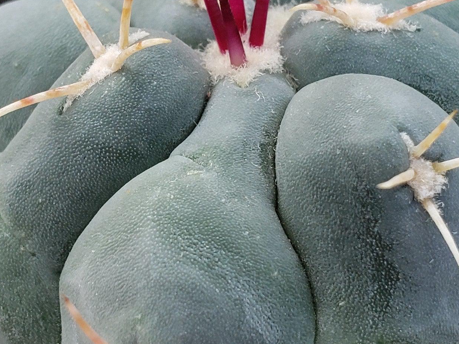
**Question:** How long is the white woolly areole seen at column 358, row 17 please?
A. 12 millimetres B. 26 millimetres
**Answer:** A

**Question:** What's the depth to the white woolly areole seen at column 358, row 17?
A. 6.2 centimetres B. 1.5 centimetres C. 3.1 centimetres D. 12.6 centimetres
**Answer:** D

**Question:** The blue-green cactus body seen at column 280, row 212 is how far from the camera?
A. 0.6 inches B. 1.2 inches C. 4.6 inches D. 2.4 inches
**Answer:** C

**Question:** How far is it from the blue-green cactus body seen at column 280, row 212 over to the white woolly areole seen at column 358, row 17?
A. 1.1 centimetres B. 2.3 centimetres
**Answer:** B

